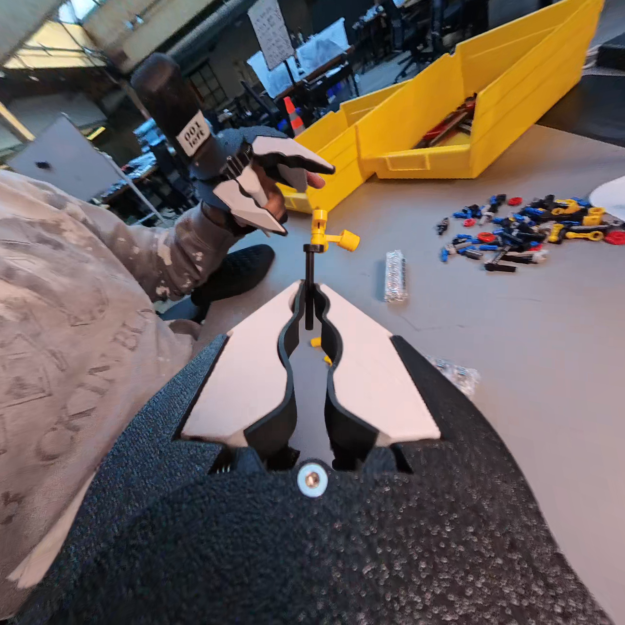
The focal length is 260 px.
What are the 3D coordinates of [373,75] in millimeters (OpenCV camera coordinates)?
(1087, -4254, 4697)

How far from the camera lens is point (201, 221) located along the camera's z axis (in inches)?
14.54

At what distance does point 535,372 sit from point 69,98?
25.867 ft

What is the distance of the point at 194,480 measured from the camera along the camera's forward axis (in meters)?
0.06

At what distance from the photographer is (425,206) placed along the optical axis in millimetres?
376

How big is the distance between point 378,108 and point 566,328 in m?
0.46

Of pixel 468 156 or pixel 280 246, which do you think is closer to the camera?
pixel 468 156

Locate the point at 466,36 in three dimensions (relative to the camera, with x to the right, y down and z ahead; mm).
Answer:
(1653, -2949, 2806)

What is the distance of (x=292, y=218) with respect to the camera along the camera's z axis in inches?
22.29

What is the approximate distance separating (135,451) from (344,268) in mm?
332

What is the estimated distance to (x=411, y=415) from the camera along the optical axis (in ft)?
0.23

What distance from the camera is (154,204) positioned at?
3648 millimetres

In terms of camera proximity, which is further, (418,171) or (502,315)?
(418,171)

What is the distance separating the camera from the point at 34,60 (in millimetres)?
4169

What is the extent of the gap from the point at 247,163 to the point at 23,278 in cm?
24.1

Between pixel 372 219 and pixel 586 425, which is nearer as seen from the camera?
pixel 586 425

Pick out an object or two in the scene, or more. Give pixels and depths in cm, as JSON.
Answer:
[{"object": "black axle", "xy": [308, 270], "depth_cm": 14.4}]

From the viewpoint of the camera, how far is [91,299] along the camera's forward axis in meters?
0.28
